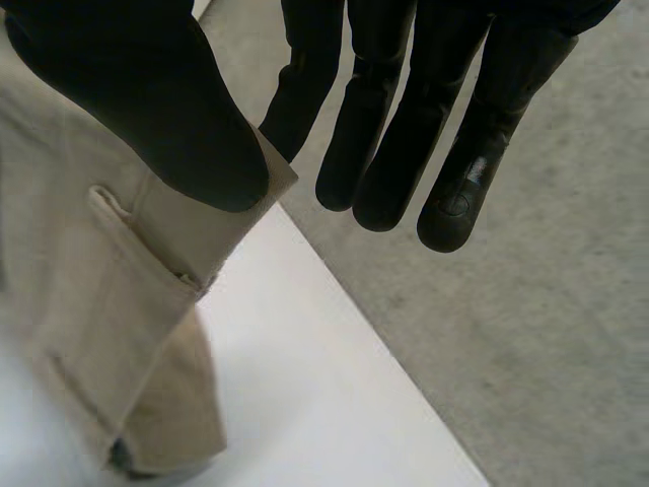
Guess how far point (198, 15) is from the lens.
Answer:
91.1cm
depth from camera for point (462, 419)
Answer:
68.7cm
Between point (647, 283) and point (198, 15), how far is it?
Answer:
100.3cm
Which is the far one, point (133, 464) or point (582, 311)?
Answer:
Point (582, 311)
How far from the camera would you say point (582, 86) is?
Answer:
58.4cm
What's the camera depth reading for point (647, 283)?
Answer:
55.5cm
